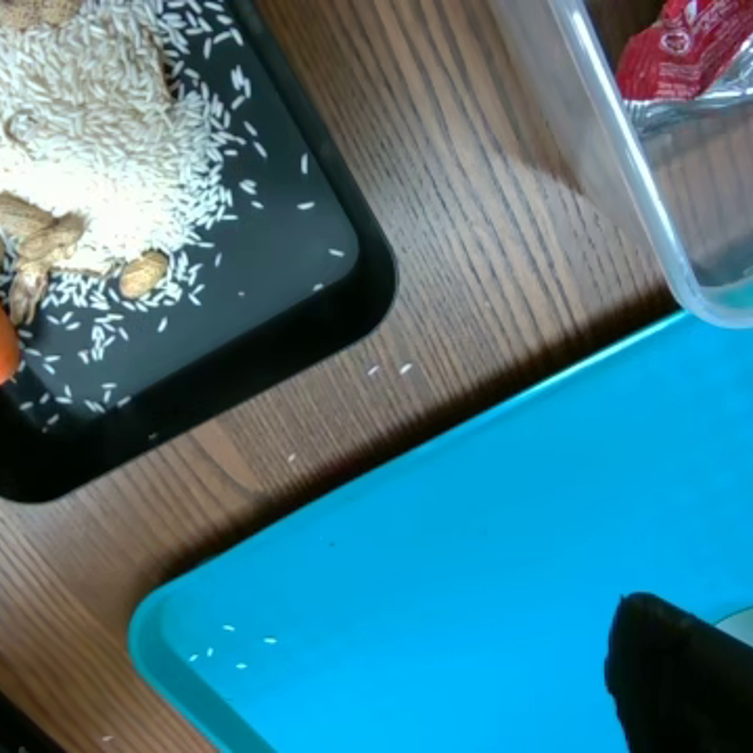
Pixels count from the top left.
[request] In the direction the fingers point, how far is the teal tray near (716,471) ahead of the jaws?
[reply] About 0.190 meters.
[request] How far apart sideways are the gripper tips and the teal tray near (716,471), and in what direction?
[reply] Right by 0.198 meters.
[request] Suppose you drive the end effector forward by 0.08 meters. Would you still come up short of the black tray near (293,300)? True or false?
[reply] True.
